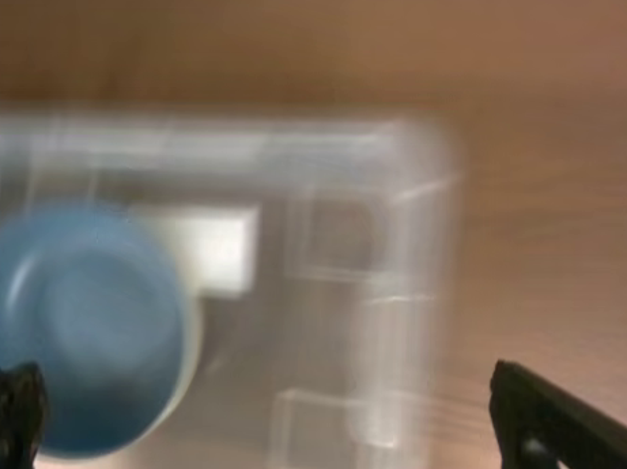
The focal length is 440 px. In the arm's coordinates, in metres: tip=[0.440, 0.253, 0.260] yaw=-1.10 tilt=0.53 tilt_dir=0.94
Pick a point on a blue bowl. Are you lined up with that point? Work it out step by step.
Blue bowl: pixel (70, 301)
Where the gripper would land: (348, 282)
Error right in the picture ~ -0.244 m
Error up in the picture ~ -0.022 m
Picture right, in the arm's axes = (cos(yaw), sin(yaw)) = (cos(-1.10), sin(-1.10)) = (0.454, -0.891)
Picture up, in the arm's axes = (-sin(yaw), cos(yaw)) = (0.891, 0.454)
Move = error right * picture right + error up * picture up = -0.244 * (0.454, -0.891) + (-0.022) * (0.891, 0.454) = (-0.130, 0.207) m
Target = tip + move = (0.440, 0.253) + (-0.130, 0.207) = (0.310, 0.460) m
Length of the move = sqrt((-0.130)**2 + 0.207**2) = 0.244 m
Lined up (within 0.02 m)? 0.244 >= 0.02, so no
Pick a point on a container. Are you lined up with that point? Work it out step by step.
Container: pixel (303, 401)
Where the gripper would land: (348, 282)
Error right in the picture ~ -0.036 m
Error up in the picture ~ -0.100 m
Picture right, in the arm's axes = (cos(yaw), sin(yaw)) = (cos(-1.10), sin(-1.10)) = (0.454, -0.891)
Picture up, in the arm's axes = (-sin(yaw), cos(yaw)) = (0.891, 0.454)
Move = error right * picture right + error up * picture up = -0.036 * (0.454, -0.891) + (-0.100) * (0.891, 0.454) = (-0.105, -0.013) m
Target = tip + move = (0.440, 0.253) + (-0.105, -0.013) = (0.335, 0.240) m
Length of the move = sqrt((-0.105)**2 + (-0.013)**2) = 0.106 m
Lined up (within 0.02 m)? 0.106 >= 0.02, so no
